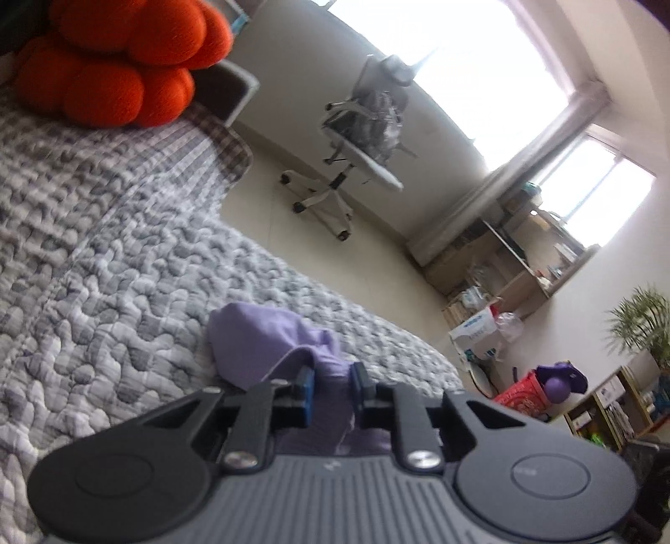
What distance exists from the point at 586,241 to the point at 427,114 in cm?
158.6

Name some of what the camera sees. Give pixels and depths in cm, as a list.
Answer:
- quilt (125,272): 21.8 cm
- lilac garment (255,343): 21.0 cm

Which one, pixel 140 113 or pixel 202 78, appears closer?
pixel 140 113

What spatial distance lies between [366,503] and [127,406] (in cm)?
16.9

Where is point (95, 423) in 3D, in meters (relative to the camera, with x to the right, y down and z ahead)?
(-0.136, 0.073, 0.131)

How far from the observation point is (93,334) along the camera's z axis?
0.545 ft

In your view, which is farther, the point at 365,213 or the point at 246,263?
the point at 365,213

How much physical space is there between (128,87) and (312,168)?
202.5 centimetres

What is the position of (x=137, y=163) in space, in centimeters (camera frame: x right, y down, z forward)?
(-26.3, -17.8, 33.7)

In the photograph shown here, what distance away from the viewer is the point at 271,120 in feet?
6.363

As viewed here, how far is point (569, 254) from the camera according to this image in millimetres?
1827

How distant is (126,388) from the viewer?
0.160m

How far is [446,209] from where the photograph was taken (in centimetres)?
254.1

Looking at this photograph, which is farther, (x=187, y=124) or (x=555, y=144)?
(x=555, y=144)

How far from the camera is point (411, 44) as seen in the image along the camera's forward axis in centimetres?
167.8

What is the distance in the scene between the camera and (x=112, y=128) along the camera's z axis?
0.332 meters

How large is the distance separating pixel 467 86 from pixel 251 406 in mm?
2699

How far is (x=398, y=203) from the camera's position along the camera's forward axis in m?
2.485
